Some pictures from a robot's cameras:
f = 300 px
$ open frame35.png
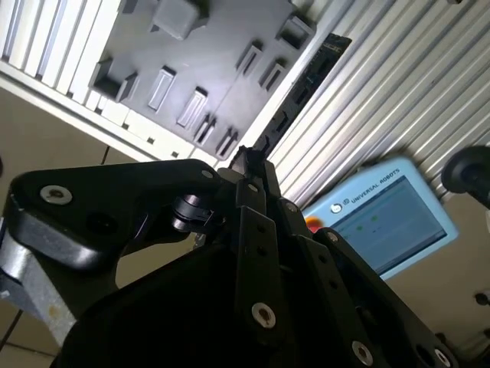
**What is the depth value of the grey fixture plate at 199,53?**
37.2 cm

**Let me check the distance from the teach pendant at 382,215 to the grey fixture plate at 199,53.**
35.6 cm

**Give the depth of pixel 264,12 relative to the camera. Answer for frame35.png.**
35.2 cm

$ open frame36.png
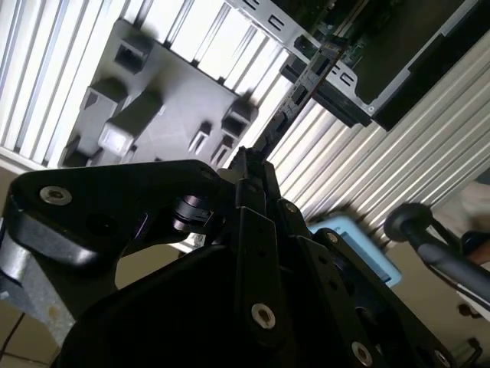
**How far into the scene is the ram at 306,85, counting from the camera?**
15.6 cm

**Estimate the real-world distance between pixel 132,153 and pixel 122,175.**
36.8 cm

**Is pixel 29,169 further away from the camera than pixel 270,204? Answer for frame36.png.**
yes

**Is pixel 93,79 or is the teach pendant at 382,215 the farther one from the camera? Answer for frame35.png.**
the teach pendant at 382,215

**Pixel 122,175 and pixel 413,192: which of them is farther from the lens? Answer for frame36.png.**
pixel 413,192

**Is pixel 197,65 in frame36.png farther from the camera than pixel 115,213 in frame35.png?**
yes

